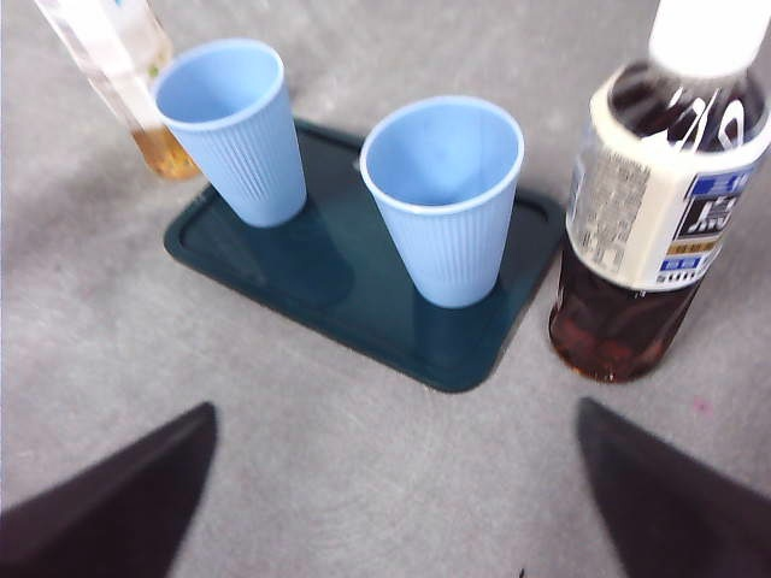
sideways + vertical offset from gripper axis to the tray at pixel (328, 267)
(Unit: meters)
0.046 meters left, then 0.050 meters down.

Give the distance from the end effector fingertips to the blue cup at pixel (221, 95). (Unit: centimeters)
31.7 centimeters.

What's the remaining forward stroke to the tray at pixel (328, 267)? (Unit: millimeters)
248 millimeters.

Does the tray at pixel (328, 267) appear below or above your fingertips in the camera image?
Above.

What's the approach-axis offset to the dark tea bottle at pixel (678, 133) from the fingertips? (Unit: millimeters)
74 millimeters.

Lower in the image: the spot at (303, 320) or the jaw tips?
The jaw tips.

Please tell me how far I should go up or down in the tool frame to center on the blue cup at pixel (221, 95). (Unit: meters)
0.059 meters up.

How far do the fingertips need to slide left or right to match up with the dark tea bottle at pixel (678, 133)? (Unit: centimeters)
8.9 centimeters right.

